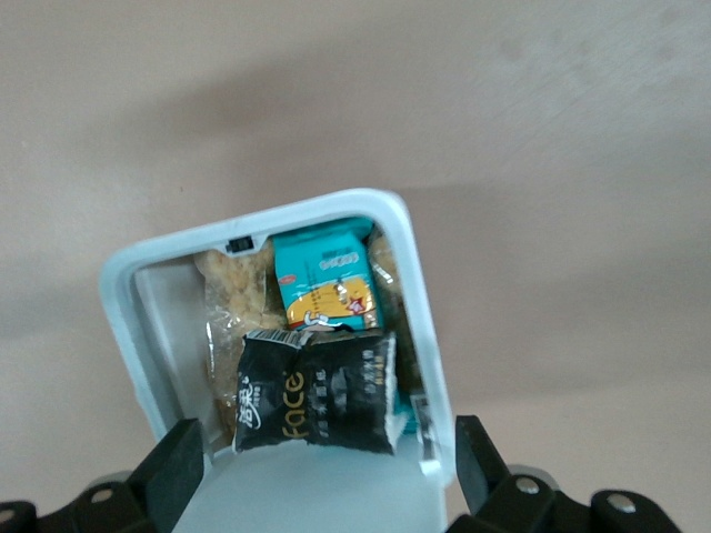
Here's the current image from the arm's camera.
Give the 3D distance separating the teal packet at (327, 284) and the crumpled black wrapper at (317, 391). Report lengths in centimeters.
5.0 cm.
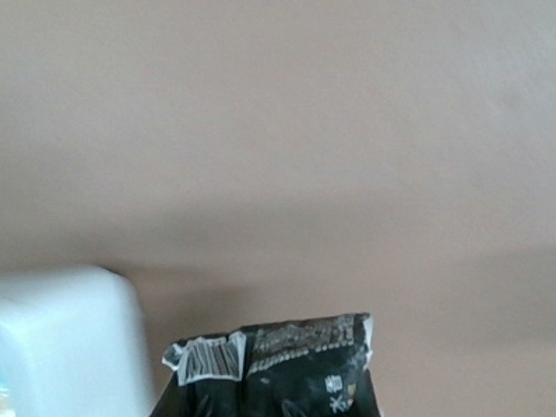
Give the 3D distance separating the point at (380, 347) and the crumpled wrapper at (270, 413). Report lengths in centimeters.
19.1 cm.
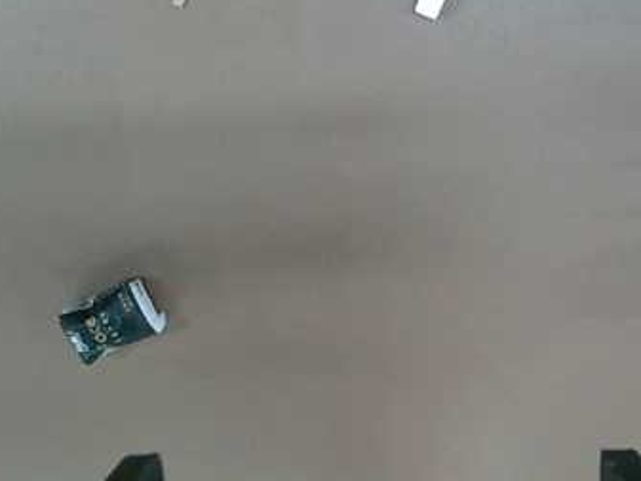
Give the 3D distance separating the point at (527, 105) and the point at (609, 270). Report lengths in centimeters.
16.1 cm.
